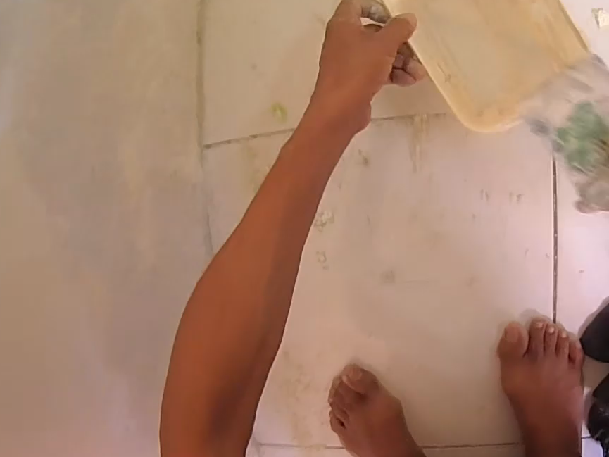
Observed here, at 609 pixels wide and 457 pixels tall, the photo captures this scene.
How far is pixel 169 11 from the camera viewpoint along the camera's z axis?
431 mm

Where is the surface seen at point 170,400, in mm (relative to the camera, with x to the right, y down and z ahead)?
(-88, 98, 244)

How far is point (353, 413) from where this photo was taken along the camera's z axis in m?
0.472

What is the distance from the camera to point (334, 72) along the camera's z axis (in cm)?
30.7

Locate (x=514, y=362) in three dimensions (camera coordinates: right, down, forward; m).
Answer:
(0.221, 0.142, 0.408)

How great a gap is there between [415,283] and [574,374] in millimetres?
213

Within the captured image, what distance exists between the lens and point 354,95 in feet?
1.011

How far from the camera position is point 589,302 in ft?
1.306

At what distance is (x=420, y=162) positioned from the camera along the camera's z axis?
43.6cm

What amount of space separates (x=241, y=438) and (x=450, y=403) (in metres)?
0.308

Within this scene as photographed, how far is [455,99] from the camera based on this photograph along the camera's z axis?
41.6cm

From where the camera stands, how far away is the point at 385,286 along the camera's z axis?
1.541ft

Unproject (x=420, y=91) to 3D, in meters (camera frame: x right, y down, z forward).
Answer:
(0.113, -0.147, 0.431)

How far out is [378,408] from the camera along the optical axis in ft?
1.525

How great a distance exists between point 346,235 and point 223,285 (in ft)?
0.777

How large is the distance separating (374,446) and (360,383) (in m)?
0.077
